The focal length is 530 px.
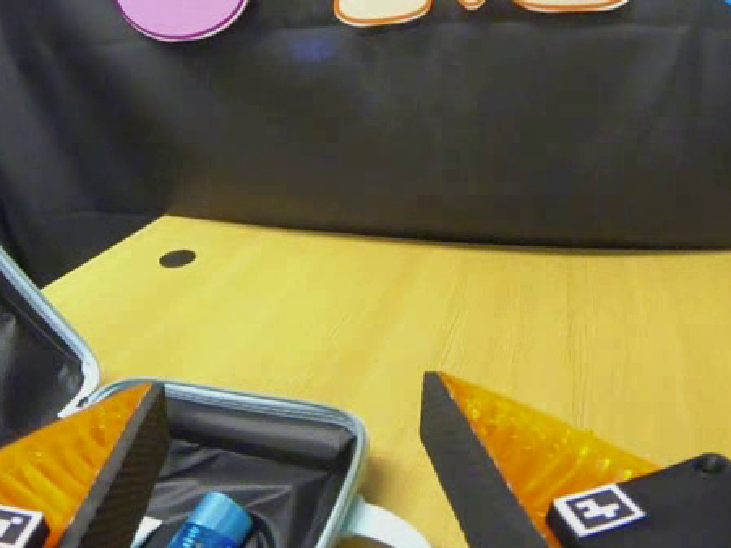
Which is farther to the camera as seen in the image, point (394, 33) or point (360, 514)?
point (394, 33)

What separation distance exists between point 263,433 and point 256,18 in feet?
1.84

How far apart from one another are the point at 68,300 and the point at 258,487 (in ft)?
1.30

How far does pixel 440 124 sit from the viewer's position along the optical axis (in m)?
0.63

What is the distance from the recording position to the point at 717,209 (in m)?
0.62

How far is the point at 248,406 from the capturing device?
377 millimetres

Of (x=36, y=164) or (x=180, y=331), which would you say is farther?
(x=36, y=164)

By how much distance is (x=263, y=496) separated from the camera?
37.1 centimetres

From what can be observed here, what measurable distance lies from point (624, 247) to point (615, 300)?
14.1 centimetres

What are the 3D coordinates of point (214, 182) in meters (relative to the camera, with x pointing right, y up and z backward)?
(-0.226, 0.153, -0.743)

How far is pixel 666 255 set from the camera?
2.140 feet

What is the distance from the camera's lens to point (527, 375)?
1.605ft

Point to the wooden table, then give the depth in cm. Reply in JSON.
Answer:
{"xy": [595, 351], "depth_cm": 50.8}

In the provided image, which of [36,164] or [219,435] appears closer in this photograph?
[219,435]

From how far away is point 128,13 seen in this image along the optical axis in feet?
1.96

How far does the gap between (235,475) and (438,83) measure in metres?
0.54

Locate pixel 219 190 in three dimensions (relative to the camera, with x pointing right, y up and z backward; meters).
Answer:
(-0.220, 0.140, -0.751)

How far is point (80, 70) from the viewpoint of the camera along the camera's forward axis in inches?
26.48
